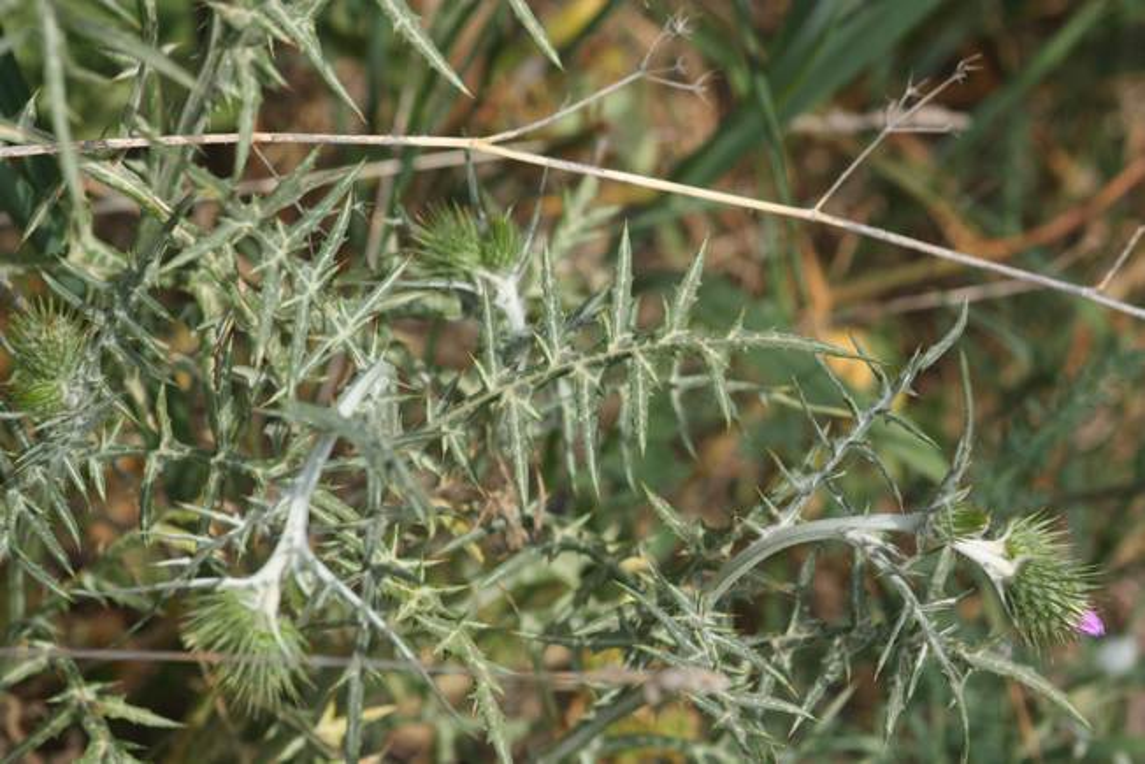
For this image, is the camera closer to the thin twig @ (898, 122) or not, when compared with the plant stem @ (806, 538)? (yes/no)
no
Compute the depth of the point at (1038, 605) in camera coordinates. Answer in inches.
15.3 in
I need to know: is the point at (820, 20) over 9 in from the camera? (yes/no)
yes
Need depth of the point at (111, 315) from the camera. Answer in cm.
40.6 cm
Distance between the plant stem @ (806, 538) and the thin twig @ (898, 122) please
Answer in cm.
12.1 cm
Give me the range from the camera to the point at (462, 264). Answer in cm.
42.9 cm
